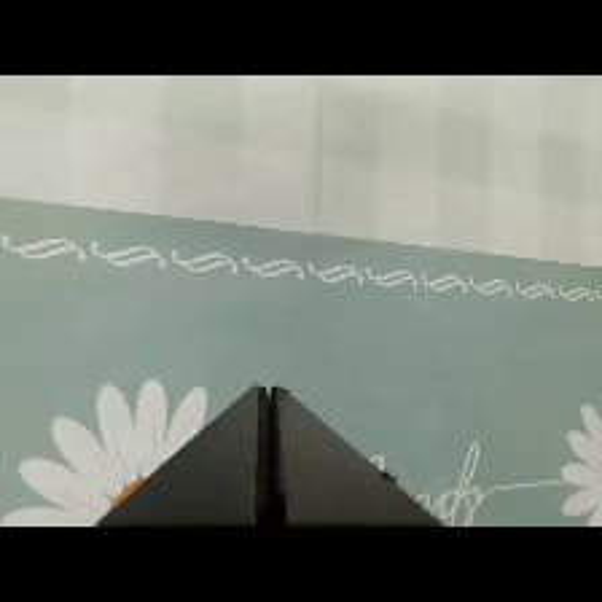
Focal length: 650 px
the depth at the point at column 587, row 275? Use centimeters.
40.7 cm
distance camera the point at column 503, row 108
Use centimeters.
37.7 cm
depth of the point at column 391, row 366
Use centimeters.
33.9 cm
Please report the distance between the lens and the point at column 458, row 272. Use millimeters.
361 mm
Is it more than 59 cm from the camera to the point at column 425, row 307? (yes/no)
no
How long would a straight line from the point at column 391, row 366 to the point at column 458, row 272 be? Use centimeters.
6.9 cm
